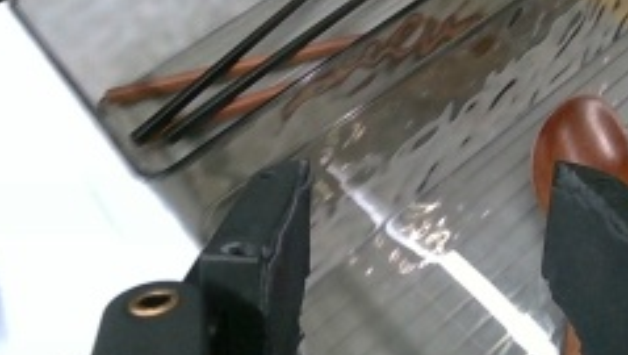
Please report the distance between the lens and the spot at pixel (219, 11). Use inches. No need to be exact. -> 14 inches
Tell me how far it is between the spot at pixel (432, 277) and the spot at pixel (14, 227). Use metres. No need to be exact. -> 0.21 metres
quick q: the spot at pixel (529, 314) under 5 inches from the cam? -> no
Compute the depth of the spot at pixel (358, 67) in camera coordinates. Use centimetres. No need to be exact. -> 21 centimetres
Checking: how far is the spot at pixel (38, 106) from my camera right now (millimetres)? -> 350 millimetres
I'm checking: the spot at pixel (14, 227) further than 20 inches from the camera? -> no
